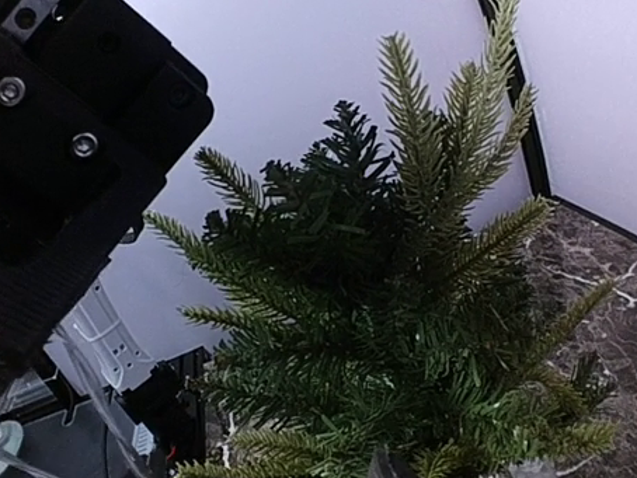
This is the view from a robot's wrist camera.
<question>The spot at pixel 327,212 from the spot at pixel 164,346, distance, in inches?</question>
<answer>approx. 29.1 in</answer>
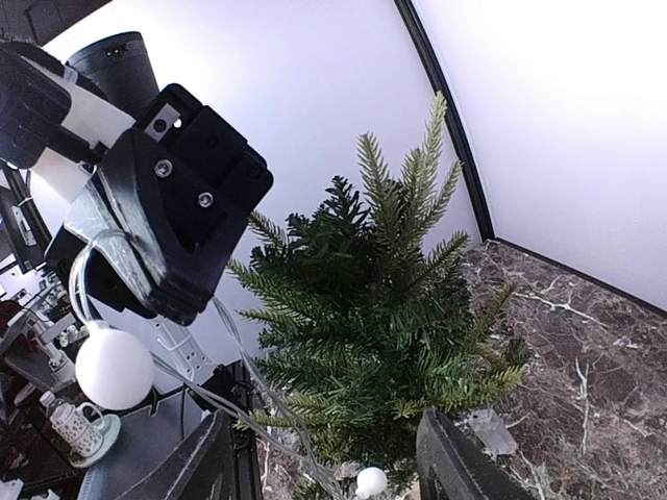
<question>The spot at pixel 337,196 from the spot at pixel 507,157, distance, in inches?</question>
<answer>approx. 24.7 in</answer>
